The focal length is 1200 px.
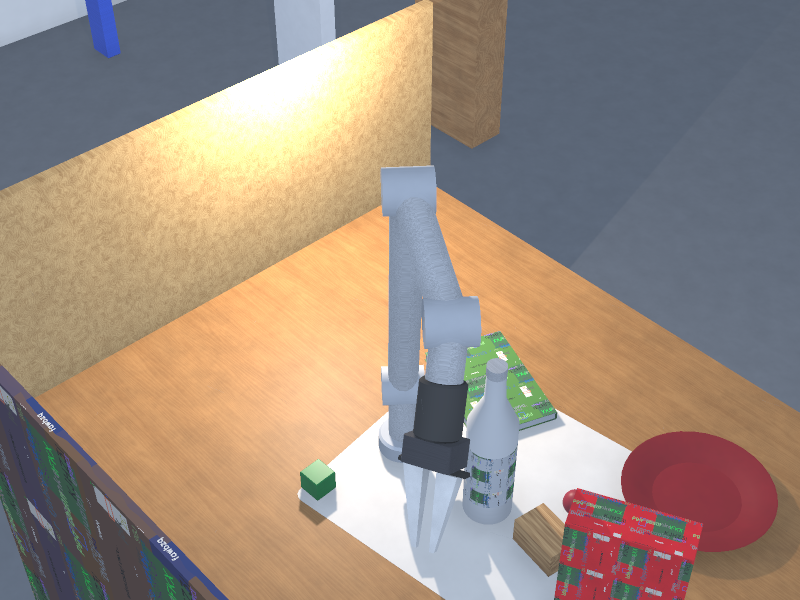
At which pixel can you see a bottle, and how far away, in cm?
(491, 450), 170.7 cm

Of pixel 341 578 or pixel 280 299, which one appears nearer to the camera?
pixel 341 578

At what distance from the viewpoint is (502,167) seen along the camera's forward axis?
12.744 ft

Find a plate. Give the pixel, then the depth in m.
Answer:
(703,486), 1.868 m

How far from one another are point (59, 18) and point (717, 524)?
11.736ft

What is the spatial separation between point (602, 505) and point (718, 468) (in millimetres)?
413

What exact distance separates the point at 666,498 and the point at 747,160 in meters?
2.312

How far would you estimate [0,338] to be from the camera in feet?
6.245

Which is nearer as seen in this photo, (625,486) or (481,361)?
(625,486)

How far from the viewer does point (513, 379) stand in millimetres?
2026

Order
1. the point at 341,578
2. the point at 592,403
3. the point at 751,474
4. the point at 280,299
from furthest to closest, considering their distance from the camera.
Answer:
the point at 280,299, the point at 592,403, the point at 751,474, the point at 341,578

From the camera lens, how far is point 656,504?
1.842 m

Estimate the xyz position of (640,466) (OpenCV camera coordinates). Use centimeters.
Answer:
(37.8, 26.2, 188.6)

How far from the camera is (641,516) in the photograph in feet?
5.069

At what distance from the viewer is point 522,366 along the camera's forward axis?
2.049 metres

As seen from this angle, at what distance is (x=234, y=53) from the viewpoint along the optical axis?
14.530ft

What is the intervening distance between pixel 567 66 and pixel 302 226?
233.0 centimetres

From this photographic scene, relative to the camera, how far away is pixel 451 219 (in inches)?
93.83

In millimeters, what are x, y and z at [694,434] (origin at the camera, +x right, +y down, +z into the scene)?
(473, 216, 1926)
